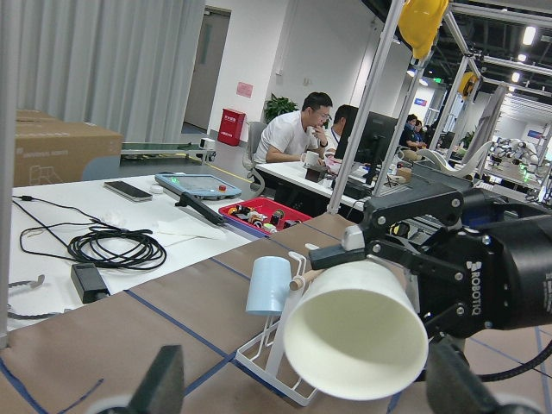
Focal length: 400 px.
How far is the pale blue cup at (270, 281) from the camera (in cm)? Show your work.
Physical size ≈ 9.6 cm
Edge pixels: (264, 315), (275, 256)
Size in the image = √((275 − 264)² + (315 − 256)²) = 60 px
Depth = focal length × physical size ÷ size in the image = 400 × 9.6 ÷ 60 = 64.0 cm
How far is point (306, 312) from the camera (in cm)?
26.8
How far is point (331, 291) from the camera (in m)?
0.253
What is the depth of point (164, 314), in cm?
68.5
